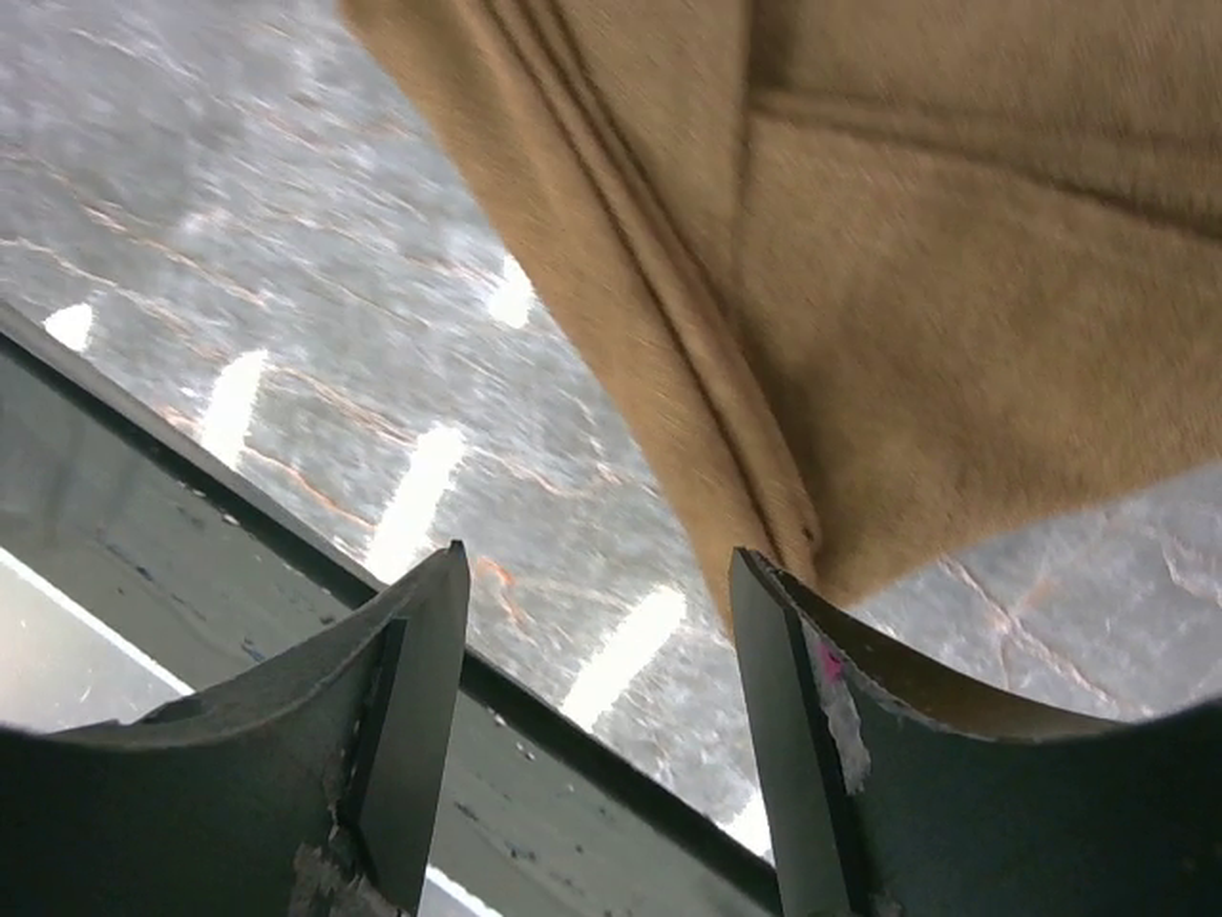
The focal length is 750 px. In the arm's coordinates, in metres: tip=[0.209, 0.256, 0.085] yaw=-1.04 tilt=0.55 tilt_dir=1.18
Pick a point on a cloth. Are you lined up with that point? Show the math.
Cloth: at (875, 256)
Where the gripper would land: (670, 457)
Gap right in the image ≈ 0.044 m
Gap up in the image ≈ 0.051 m
Image right, in the arm's axes = (cos(yaw), sin(yaw)) = (cos(-1.04), sin(-1.04)) = (0.506, -0.862)
Image up, in the arm's axes = (-sin(yaw), cos(yaw)) = (0.862, 0.506)
Move = gap right × image right + gap up × image up = 0.044 × (0.506, -0.862) + 0.051 × (0.862, 0.506) = (0.066, -0.012) m
New position = tip + move = (0.209, 0.256) + (0.066, -0.012) = (0.275, 0.244) m
Distance to move = √(0.066² + (-0.012)²) = 0.067 m
Lined up (within 0.02 m)? 0.067 ≥ 0.02, so no
